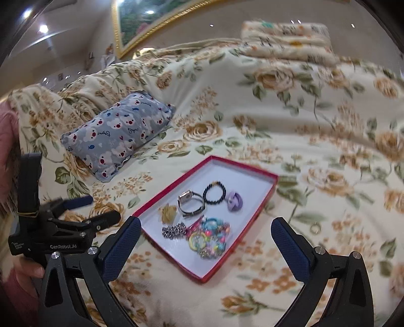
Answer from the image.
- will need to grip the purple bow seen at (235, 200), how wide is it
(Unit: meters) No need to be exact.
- about 0.04 m
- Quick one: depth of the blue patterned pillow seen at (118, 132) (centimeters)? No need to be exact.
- about 59 cm
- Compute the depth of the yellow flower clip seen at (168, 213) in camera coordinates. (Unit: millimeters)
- about 307 mm
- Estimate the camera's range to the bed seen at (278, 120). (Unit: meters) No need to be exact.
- about 0.53 m
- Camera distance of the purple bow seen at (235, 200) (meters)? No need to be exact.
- about 0.32 m
